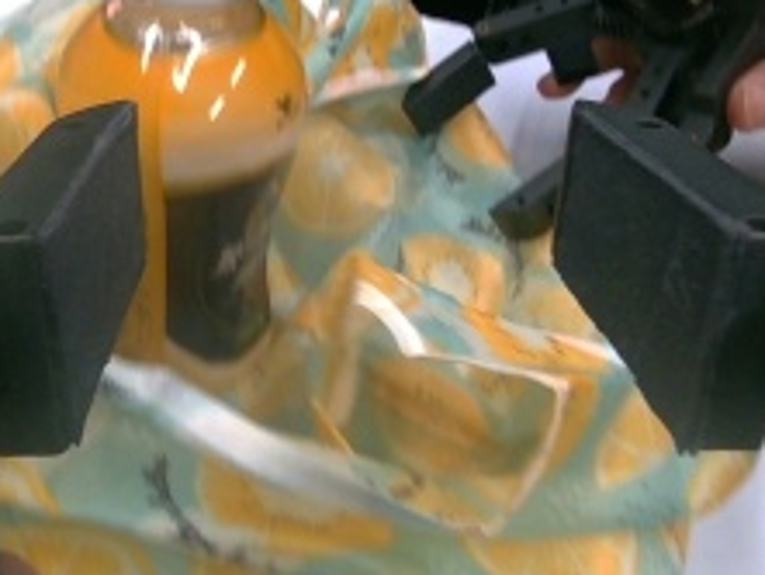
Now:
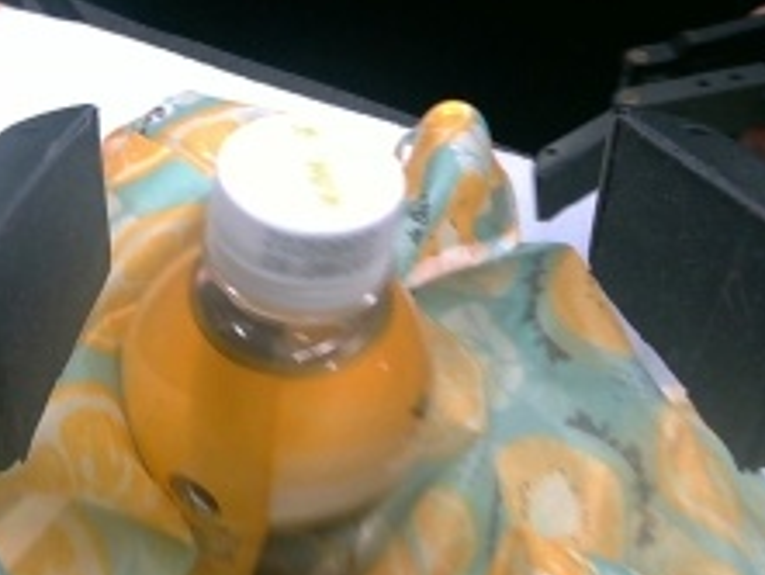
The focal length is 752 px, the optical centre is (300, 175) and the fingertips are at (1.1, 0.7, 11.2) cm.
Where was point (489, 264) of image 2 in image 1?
[398, 87]
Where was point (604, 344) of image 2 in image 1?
[490, 163]
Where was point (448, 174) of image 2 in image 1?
[363, 6]
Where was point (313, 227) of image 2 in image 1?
out of view
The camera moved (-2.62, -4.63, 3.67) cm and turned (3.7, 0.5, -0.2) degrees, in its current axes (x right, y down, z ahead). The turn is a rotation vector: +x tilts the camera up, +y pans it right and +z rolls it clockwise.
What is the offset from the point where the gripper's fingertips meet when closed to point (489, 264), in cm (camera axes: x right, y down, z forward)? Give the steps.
In image 1: (398, 87)
Lens distortion: small
With the camera's turn undone = (398, 87) rotated by (-3.7, -0.5, 0.2) degrees = (391, 136)
Parallax in y = 136 - 264 = -128 px
Pixels from centre = 136 - 175 = -39 px
Depth = (focal length * move down - pixels from centre * move ahead) / parallax = (752 * (-4.63) - (-39) * 3.67) / (-128) = (-3481.76 - (-143.13)) / (-128) = -3338.63 / (-128) = 26.1 cm
Right of the camera = (x - centre x) * depth / focal length = (489 - 300) * 26.1 / 752 = 6.6 cm
Down from the camera = (y - centre y) * depth / focal length = (264 - 175) * 26.1 / 752 = 3.1 cm
From the fingertips = (right, down, depth) - fingertips = (6.6, 3.1, 26.1) - (1.1, 0.7, 11.2) = (5.5, 2.4, 14.9) cm
Between the fingers? no
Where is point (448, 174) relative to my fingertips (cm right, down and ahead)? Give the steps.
In image 1: (363, 6)
Lens distortion: small
With the camera's turn undone = (363, 6) rotated by (-3.7, -0.5, 0.2) degrees = (356, 57)
Parallax in y = 57 - 174 = -117 px
Pixels from centre = 57 - 175 = -118 px
Depth = (focal length * move down - pixels from centre * move ahead) / parallax = (752 * (-4.63) - (-118) * 3.67) / (-117) = (-3481.76 - (-433.06)) / (-117) = -3048.7 / (-117) = 26.1 cm
Right of the camera = (x - centre x) * depth / focal length = (448 - 300) * 26.1 / 752 = 5.1 cm
Down from the camera = (y - centre y) * depth / focal length = (174 - 175) * 26.1 / 752 = 0.0 cm
From the fingertips = (right, down, depth) - fingertips = (5.1, 0.0, 26.1) - (1.1, 0.7, 11.2) = (4.0, -0.7, 14.9) cm
Between the fingers? no
